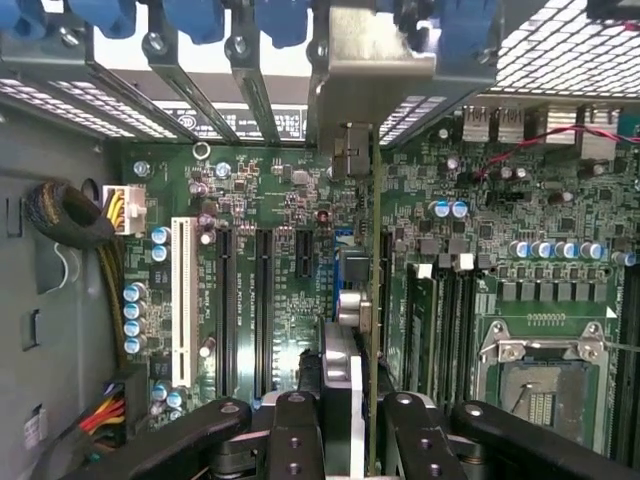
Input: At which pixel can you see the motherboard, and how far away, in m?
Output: <271, 200>, 0.21 m
